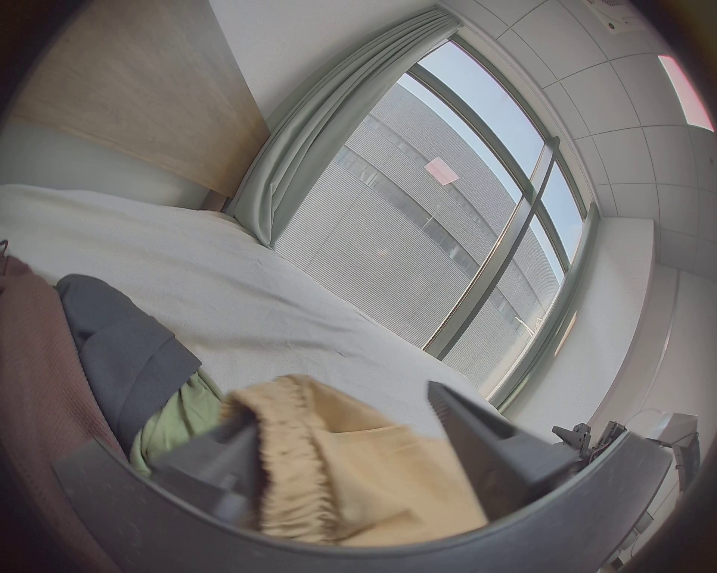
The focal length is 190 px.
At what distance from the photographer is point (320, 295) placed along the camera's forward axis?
77.8 cm

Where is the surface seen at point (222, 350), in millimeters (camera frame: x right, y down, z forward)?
(-170, 79, 203)

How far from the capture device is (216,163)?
22.30 inches

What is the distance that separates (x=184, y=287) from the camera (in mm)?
230

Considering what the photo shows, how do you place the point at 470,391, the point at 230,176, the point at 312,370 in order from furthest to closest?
the point at 470,391
the point at 230,176
the point at 312,370

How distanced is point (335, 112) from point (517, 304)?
6.282ft

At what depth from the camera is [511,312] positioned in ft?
4.506

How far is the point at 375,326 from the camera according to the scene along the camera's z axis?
3.056 ft

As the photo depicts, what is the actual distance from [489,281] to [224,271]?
4.953 ft

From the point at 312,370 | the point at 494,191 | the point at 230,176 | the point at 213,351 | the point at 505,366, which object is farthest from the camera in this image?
the point at 505,366

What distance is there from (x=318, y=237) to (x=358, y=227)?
241 millimetres

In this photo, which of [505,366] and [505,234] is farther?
[505,366]

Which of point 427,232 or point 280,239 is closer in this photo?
point 280,239

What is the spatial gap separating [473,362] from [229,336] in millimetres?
1714

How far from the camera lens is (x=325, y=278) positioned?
112.1 centimetres

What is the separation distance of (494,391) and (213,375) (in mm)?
2153

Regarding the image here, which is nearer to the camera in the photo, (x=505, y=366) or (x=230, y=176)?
(x=230, y=176)

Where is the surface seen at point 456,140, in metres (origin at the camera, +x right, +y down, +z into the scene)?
(0.712, -1.059, 1.091)

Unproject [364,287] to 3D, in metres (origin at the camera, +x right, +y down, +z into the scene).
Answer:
(0.036, 0.000, 1.186)

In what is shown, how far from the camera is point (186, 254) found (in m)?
0.301

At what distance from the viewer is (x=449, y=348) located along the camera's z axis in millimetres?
1268

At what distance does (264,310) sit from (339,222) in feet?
2.751

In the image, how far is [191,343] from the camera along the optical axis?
0.172 meters
